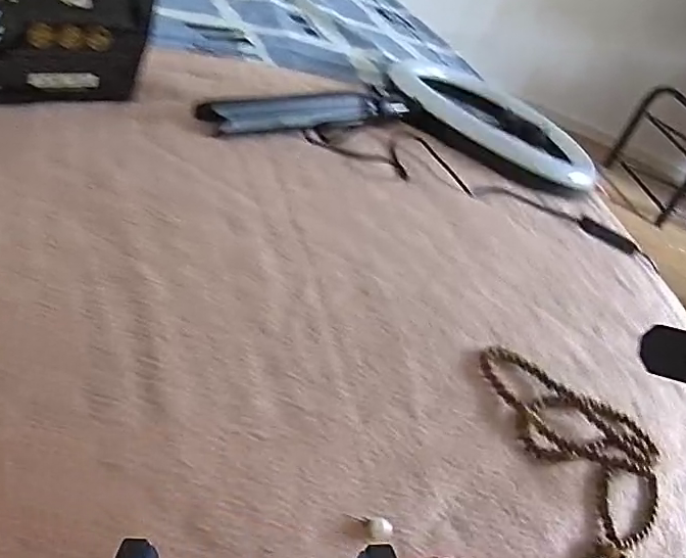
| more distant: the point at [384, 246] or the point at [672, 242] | the point at [672, 242] |
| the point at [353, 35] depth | 814 mm |
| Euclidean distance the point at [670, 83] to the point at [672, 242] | 758 mm |
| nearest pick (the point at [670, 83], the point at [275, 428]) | the point at [275, 428] |
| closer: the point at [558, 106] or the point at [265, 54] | the point at [265, 54] |
